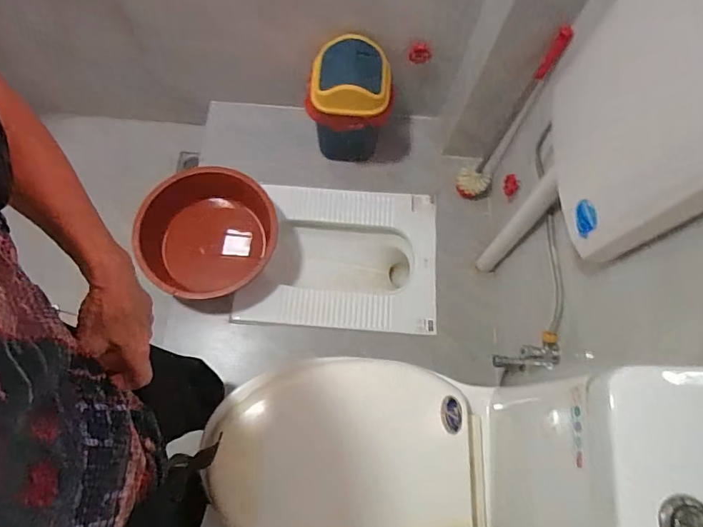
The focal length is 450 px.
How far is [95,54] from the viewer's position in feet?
4.335

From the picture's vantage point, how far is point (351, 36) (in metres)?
1.207

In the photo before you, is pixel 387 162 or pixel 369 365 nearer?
pixel 369 365

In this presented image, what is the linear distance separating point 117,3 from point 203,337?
92.9 cm

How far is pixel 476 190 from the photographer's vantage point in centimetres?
139.4

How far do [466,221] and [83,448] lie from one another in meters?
1.280

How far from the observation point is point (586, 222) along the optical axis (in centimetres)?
75.3

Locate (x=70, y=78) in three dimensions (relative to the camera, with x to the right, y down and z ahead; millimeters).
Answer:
(-882, -579, 1391)

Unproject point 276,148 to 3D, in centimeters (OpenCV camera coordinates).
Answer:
(-25.4, -38.6, 151.4)

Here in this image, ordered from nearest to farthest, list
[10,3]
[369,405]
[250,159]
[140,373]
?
[140,373], [369,405], [10,3], [250,159]

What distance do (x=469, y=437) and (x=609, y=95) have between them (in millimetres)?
745

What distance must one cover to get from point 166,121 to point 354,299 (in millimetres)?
934

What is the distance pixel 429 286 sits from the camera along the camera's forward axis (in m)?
1.347

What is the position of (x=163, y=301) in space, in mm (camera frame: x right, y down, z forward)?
(-520, 107, 1238)

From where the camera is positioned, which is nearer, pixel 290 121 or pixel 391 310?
pixel 391 310

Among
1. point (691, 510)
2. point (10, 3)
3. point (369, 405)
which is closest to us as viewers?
point (691, 510)

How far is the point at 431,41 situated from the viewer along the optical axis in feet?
4.042

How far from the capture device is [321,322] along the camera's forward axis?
4.180ft

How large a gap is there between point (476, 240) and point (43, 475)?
1269 mm

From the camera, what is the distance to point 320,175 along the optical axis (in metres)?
1.516

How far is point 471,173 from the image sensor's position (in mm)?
1362

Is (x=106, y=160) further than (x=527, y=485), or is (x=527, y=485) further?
(x=106, y=160)

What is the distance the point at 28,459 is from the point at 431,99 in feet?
4.505
